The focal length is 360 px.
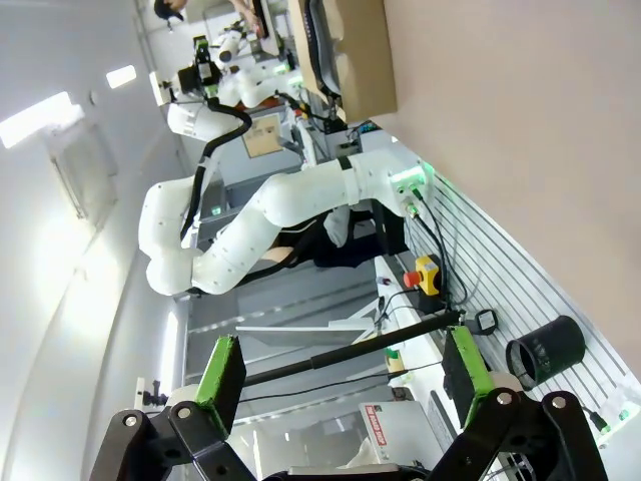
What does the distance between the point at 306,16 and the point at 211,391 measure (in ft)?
1.965

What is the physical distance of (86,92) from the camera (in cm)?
271.9

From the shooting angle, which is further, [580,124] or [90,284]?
[90,284]

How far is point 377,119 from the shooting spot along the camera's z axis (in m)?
0.636

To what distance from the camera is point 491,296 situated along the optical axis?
2.210ft

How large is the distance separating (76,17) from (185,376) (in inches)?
148.65

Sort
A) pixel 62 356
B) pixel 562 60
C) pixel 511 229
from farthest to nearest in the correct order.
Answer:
pixel 62 356 > pixel 511 229 > pixel 562 60

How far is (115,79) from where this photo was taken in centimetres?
342.7

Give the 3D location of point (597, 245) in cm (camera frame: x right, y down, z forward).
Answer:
(20.3, -0.2, 21.2)

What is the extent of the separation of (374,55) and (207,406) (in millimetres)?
501

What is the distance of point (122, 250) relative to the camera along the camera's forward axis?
2.884 m

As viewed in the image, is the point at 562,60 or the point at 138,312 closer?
the point at 562,60

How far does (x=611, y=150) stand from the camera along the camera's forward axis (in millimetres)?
175

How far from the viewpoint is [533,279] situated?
0.516 metres

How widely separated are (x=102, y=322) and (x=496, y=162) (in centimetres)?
266.8

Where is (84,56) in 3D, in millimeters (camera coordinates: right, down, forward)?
(-2343, -1901, 2711)

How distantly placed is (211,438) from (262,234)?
2.464 feet

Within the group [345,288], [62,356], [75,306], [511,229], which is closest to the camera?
[511,229]

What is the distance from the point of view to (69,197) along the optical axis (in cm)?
223.3

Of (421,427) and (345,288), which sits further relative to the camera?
(345,288)

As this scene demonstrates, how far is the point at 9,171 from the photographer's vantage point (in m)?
1.586

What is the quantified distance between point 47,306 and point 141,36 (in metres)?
4.701

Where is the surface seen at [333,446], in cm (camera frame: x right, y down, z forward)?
(9.0, 142.6, 235.5)
